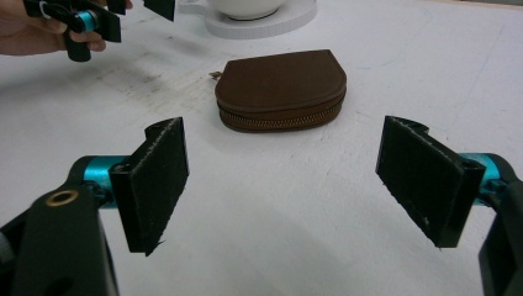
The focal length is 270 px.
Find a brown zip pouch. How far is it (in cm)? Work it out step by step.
Position in the image: (280, 91)
Endpoints: (217, 101), (345, 84)
Size in pixels = √((345 - 217)² + (101 - 84)²) = 129 px
Real size ≈ 9.9 cm
Distance = focal length × real size / size in pixels = 270 × 9.9 / 129 = 20.7 cm
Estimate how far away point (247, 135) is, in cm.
21.7
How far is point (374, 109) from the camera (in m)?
0.219
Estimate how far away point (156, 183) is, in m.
0.082
